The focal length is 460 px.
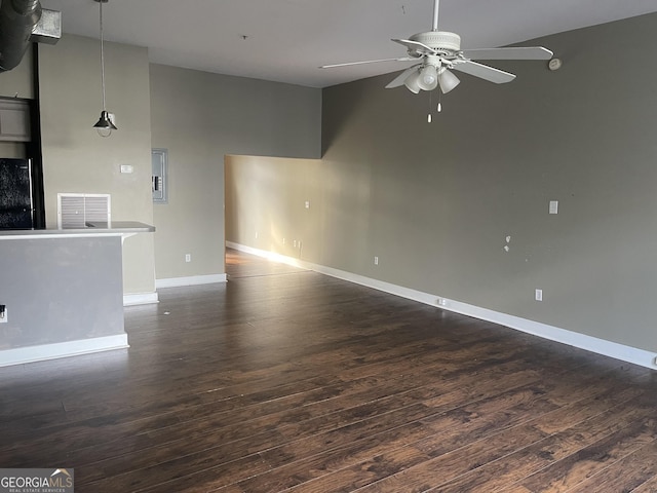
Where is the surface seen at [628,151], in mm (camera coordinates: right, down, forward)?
(2483, -785, 3838)

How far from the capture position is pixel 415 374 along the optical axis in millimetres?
3533

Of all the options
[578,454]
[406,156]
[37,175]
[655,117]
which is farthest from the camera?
[406,156]

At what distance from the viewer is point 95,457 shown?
237cm

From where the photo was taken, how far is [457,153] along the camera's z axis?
17.3ft

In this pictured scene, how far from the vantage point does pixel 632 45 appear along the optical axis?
377 centimetres

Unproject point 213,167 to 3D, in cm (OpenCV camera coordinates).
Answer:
(-160, -109, 645)

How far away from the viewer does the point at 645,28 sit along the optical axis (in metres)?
3.69

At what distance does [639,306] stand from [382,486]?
9.53ft

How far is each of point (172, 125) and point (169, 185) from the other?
774mm

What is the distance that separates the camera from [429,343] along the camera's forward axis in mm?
4254

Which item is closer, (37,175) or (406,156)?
(37,175)

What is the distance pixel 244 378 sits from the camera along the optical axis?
11.1 ft

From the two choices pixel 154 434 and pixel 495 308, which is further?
pixel 495 308

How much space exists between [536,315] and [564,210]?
107 centimetres

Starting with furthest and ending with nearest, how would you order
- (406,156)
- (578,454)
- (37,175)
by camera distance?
(406,156), (37,175), (578,454)

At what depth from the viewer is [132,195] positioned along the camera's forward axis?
17.2 feet

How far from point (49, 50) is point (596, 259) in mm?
5589

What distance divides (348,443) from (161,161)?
4.69 meters

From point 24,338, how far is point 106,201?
1.95 m

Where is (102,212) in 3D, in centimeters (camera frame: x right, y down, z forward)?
(-248, -38, 509)

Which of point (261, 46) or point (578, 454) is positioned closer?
point (578, 454)

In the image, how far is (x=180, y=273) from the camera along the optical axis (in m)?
6.34
